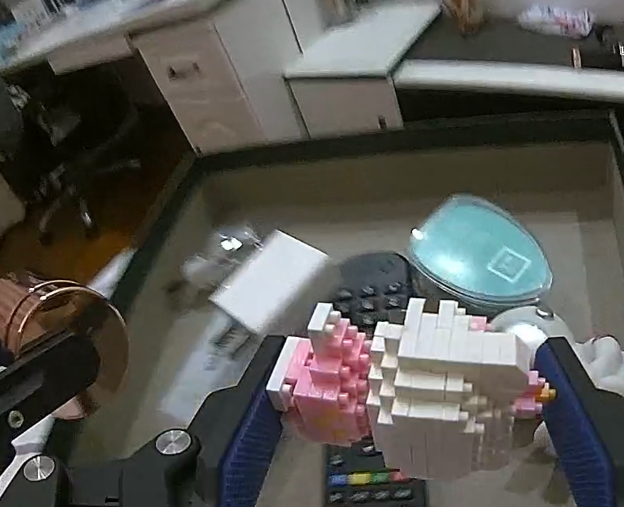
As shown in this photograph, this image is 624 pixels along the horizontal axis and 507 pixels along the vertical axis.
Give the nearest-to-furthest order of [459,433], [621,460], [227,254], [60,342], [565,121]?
[621,460] → [459,433] → [60,342] → [565,121] → [227,254]

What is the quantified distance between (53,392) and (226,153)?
0.742 ft

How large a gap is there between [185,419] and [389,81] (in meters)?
0.985

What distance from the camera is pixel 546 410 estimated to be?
0.092m

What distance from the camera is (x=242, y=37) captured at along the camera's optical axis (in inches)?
41.94

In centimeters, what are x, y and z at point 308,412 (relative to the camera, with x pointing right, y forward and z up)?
(-0.2, 9.8, -3.3)

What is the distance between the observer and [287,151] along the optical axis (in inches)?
12.24

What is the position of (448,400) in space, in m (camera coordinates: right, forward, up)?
(0.024, 0.084, -0.027)

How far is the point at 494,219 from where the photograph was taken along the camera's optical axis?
8.95 inches

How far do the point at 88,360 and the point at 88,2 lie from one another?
2253 mm

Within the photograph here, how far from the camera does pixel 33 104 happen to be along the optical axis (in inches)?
60.07

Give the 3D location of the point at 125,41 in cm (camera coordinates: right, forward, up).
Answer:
(-52.2, 115.0, 54.3)

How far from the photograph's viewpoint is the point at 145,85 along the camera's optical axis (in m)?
2.196

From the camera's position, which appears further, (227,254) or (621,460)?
(227,254)

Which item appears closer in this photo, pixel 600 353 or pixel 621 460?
pixel 621 460

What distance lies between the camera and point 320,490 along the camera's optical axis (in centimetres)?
20.6

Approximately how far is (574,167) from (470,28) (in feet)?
3.444

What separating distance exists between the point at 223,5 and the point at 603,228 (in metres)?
1.006

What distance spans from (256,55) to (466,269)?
104.2cm

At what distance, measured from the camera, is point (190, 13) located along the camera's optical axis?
3.199ft

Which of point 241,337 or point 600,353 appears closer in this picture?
point 600,353

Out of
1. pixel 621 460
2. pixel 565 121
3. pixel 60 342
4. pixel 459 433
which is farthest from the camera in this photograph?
pixel 565 121

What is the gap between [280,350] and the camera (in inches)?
4.24
